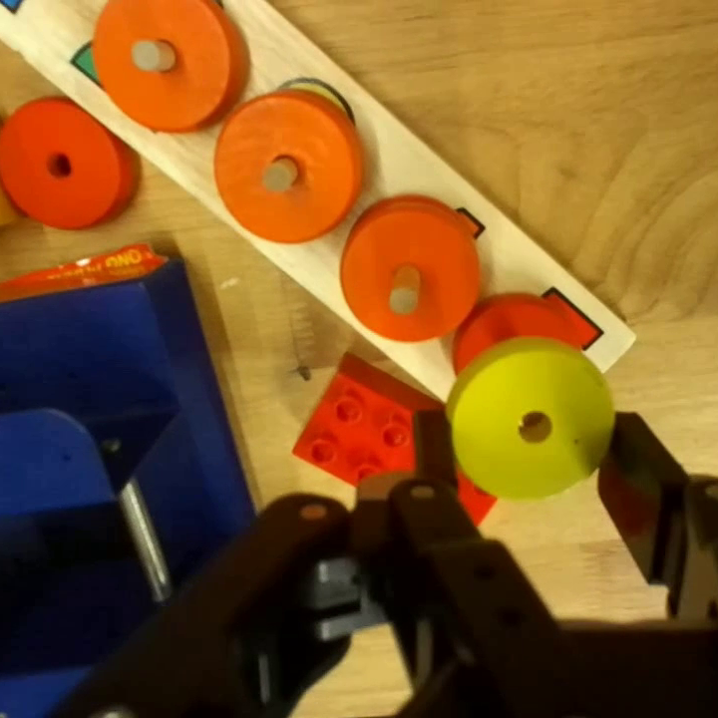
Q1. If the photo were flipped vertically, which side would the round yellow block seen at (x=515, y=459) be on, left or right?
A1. right

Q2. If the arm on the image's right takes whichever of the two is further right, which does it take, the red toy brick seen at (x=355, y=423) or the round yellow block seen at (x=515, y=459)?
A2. the round yellow block

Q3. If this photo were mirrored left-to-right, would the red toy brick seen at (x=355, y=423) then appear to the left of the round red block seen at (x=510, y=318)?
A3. no

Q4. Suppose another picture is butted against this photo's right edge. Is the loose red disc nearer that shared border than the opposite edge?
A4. no

